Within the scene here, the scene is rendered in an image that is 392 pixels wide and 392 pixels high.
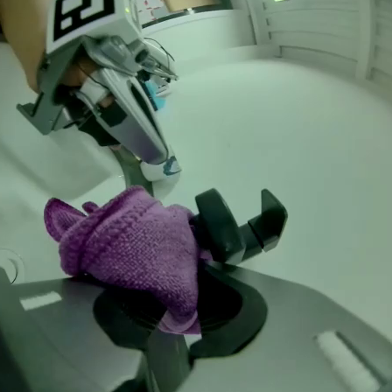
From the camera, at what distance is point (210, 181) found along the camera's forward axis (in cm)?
31.2

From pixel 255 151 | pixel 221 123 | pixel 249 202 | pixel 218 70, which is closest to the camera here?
pixel 249 202

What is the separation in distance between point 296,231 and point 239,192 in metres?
0.131

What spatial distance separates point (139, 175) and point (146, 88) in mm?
615

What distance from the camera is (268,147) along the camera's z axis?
0.324m

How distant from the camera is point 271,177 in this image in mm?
274

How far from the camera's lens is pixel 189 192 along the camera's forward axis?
31.1 centimetres

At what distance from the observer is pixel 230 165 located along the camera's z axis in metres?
0.324

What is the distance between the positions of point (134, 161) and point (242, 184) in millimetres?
258

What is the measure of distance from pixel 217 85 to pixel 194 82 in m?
0.371

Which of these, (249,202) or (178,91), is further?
(178,91)

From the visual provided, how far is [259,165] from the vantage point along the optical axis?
0.301 meters

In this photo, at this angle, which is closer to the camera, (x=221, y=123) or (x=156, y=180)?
(x=156, y=180)

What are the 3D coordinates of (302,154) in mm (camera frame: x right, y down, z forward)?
(273, -103, 282)

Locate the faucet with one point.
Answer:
[221, 228]

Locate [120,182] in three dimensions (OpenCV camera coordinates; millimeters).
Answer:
(-142, -25, 224)

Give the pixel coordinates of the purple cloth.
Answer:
[134, 240]

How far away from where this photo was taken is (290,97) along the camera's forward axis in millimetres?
457

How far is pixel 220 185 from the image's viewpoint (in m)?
0.299
